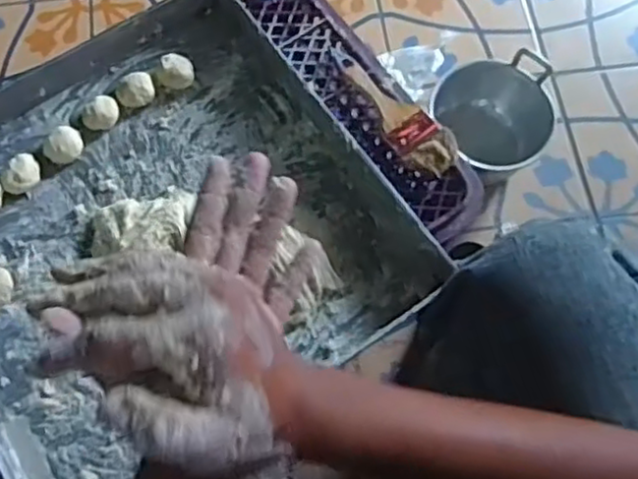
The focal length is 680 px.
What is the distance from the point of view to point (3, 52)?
1098 mm

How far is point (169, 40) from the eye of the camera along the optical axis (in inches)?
31.71

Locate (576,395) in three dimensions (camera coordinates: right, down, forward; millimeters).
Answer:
(157, 95, 457)

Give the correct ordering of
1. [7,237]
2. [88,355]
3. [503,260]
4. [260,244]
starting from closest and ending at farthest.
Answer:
[88,355], [260,244], [503,260], [7,237]

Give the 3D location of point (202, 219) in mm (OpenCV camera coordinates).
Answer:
(-72, -12, 414)

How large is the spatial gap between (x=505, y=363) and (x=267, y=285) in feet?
0.54

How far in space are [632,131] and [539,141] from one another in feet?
0.57

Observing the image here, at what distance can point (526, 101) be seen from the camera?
3.397 ft

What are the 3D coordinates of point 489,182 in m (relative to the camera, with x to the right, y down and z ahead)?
(0.258, -0.090, 1.090)

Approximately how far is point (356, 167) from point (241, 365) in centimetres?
46.0

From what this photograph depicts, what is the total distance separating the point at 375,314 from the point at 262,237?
30.8 cm

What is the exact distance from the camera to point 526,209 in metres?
1.07

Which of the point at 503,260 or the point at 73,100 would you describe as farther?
the point at 73,100

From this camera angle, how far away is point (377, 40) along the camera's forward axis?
46.03 inches

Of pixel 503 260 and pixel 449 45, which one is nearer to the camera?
pixel 503 260

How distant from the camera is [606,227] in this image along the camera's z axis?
107.7 centimetres

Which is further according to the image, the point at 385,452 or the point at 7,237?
the point at 7,237

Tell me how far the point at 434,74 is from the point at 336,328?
1.830 feet

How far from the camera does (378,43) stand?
1170 mm

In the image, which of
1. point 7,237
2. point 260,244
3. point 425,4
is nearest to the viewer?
point 260,244

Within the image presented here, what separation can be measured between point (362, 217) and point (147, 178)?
0.24 m

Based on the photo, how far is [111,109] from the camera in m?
0.76

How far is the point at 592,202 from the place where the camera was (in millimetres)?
1099
